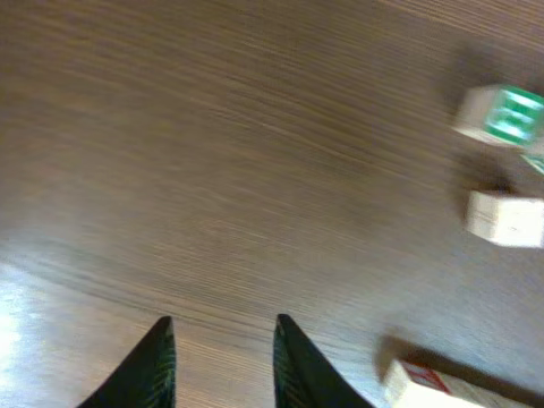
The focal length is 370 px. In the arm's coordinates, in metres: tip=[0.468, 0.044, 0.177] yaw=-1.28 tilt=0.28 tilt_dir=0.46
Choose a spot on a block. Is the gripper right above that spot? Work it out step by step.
Block: pixel (507, 219)
Going straight down, the gripper lands at: (237, 205)
Error right in the picture ≈ 0.177 m
Error up in the picture ≈ 0.000 m
Picture right, in the arm's axes = (cos(yaw), sin(yaw)) = (cos(-1.28), sin(-1.28)) = (0.287, -0.958)
Picture up, in the arm's axes = (-sin(yaw), cos(yaw)) = (0.958, 0.287)
Move = error right · picture right + error up · picture up = 0.177 · (0.287, -0.958) + 0.000 · (0.958, 0.287) = (0.051, -0.170) m
Goal = tip + move = (0.468, 0.044) + (0.051, -0.170) = (0.519, -0.126) m
Distance to move = √(0.051² + (-0.170)²) = 0.177 m
Lined up (within 0.02 m)? 0.177 ≥ 0.02, so no
